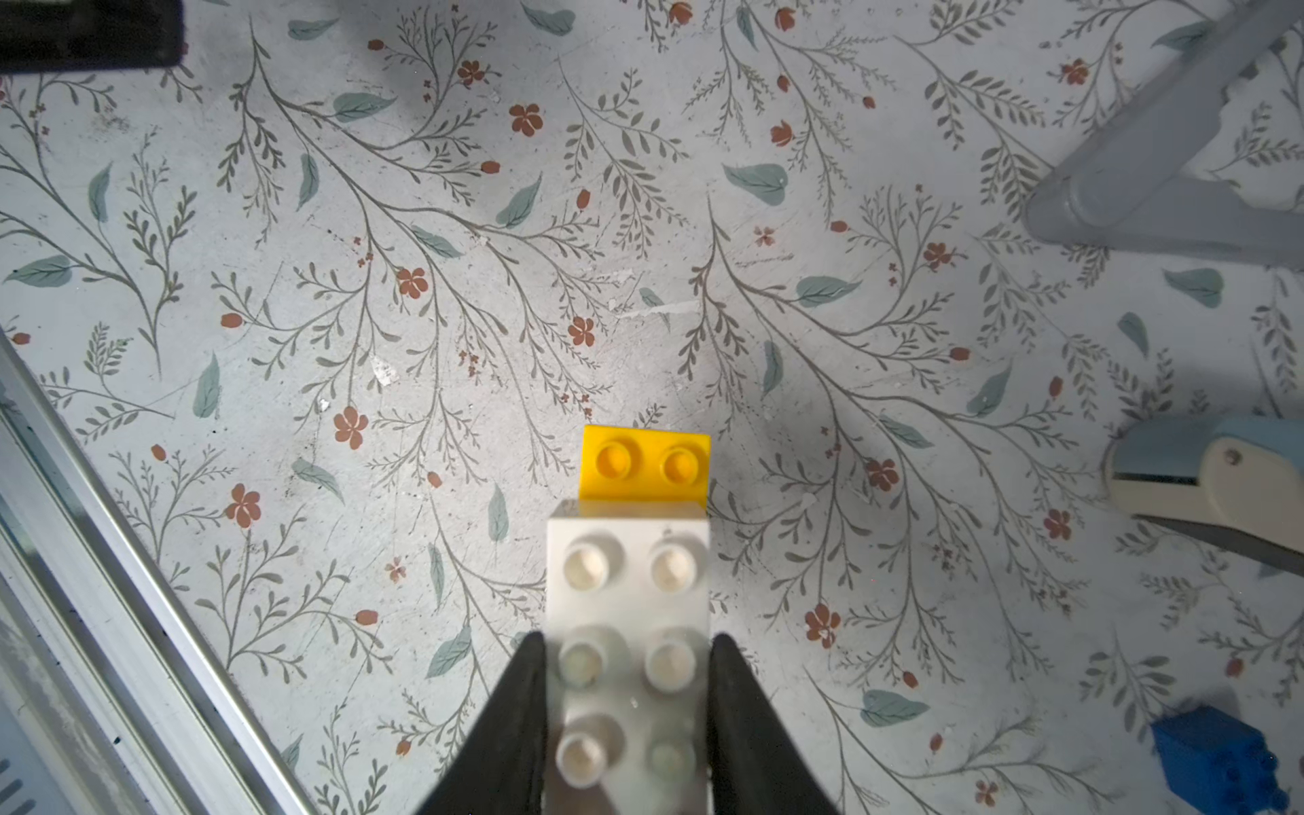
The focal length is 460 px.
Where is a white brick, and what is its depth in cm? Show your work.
Pixel: (628, 564)
Endpoints: (548, 657), (707, 657)
Size in pixels = 707 − 548 = 159 px
Physical size ≈ 2.8 cm
Depth = focal length × physical size ÷ size in pixels = 460 × 2.8 ÷ 159 = 8.1 cm
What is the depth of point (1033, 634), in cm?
22.6
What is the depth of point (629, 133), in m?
0.232
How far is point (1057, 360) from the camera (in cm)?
23.0
